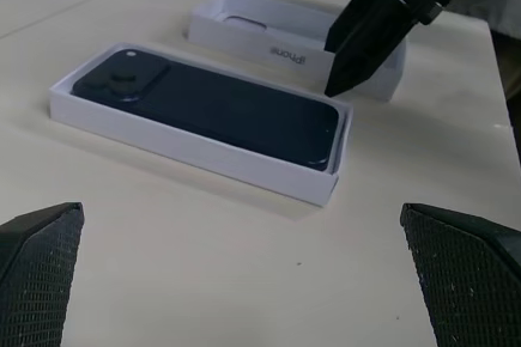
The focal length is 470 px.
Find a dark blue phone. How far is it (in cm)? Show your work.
Location: (137, 83)
Endpoints: (91, 71), (333, 139)
Apparent size = √((333 − 91)² + (139 − 71)²) = 251 px
True size ≈ 15.5 cm
Distance from the camera = focal length × true size ÷ apparent size = 470 × 15.5 ÷ 251 = 29.0 cm
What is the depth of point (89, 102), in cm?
27.0
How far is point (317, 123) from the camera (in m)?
0.286
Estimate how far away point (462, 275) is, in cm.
8.0
